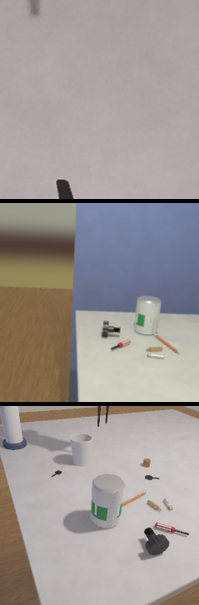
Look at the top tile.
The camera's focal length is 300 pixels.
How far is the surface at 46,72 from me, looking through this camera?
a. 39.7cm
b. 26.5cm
b.
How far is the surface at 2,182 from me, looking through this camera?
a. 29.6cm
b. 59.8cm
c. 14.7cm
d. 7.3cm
a.
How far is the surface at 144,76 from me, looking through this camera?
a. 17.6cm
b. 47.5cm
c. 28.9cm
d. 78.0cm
c.
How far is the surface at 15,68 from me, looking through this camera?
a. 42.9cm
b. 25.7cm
b.
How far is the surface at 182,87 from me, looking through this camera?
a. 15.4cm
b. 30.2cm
b.
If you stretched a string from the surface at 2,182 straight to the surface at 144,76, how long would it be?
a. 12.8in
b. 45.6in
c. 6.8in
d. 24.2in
c.
